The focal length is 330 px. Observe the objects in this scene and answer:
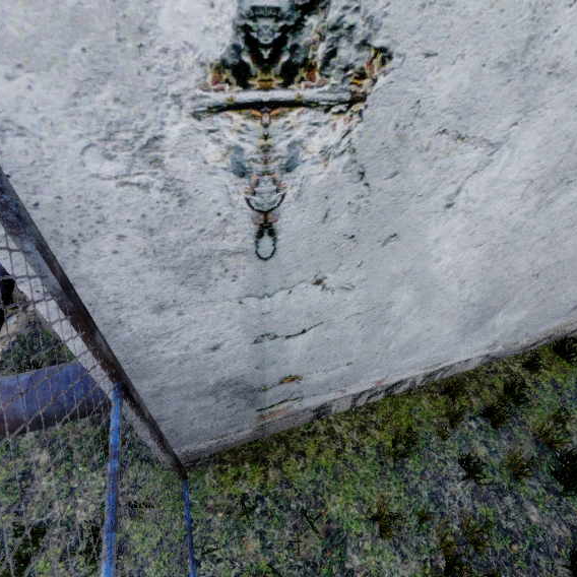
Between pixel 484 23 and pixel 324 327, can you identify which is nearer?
pixel 484 23

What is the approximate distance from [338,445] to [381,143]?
375 cm

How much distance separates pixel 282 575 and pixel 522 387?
3749 millimetres

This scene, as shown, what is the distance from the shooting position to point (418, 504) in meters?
3.80

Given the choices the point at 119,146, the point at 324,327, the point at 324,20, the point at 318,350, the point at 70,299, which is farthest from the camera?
the point at 318,350

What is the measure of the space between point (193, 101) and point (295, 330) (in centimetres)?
179

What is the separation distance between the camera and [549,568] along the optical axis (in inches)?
137

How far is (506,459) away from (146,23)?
541 centimetres

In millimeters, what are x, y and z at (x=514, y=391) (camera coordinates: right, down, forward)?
(3190, 1445, 4580)

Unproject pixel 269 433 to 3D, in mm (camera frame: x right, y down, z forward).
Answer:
(-232, 1814, 4173)

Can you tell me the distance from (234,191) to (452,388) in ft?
14.4

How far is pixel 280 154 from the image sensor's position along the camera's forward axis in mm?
1472

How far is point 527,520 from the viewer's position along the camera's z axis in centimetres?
374

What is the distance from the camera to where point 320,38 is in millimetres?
1177

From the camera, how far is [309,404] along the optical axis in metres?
3.90

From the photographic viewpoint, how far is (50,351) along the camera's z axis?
15.9 ft

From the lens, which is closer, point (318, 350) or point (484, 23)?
point (484, 23)

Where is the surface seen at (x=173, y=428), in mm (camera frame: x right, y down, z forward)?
(-1102, 1333, 3194)

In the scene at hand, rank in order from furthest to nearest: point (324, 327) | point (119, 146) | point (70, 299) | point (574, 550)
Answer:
point (574, 550)
point (324, 327)
point (70, 299)
point (119, 146)

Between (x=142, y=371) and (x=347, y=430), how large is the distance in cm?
295

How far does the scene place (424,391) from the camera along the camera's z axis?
4.72 m

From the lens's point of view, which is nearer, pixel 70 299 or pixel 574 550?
pixel 70 299

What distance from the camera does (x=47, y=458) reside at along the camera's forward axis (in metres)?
3.95
